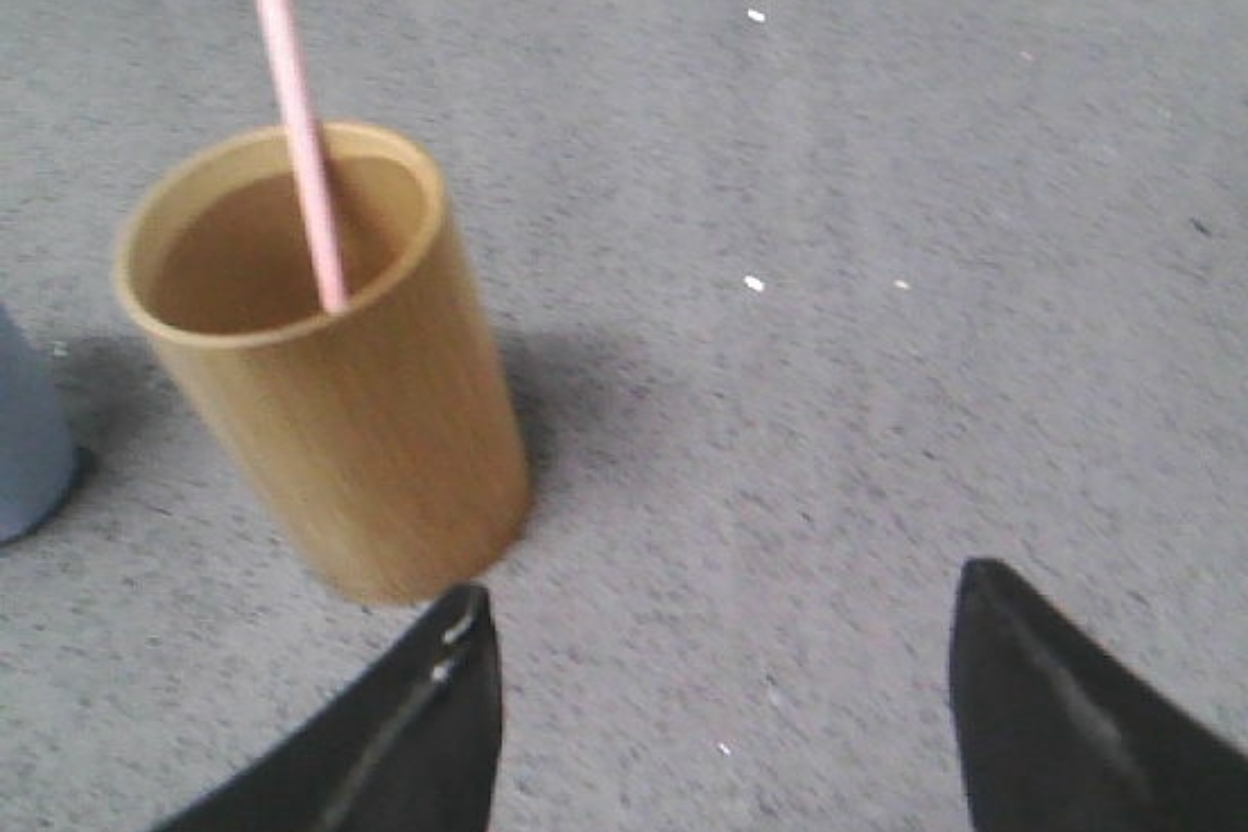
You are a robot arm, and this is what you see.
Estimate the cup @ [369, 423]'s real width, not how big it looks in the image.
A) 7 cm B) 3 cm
A

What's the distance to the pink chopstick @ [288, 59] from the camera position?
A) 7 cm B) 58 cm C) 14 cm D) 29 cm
D

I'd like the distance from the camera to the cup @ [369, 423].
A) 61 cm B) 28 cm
B

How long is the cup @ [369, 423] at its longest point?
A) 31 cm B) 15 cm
B

